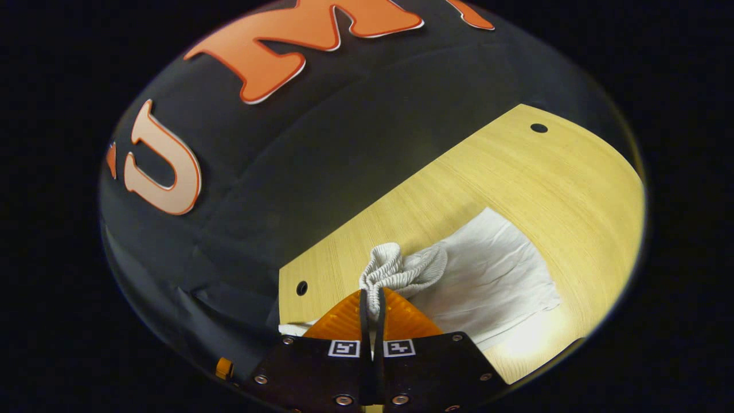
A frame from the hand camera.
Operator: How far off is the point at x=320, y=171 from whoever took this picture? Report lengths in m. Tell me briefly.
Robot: I'd estimate 0.360 m.
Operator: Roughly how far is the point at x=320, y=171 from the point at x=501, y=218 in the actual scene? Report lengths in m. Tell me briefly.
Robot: Just about 0.378 m.
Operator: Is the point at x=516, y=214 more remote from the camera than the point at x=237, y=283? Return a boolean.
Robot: false
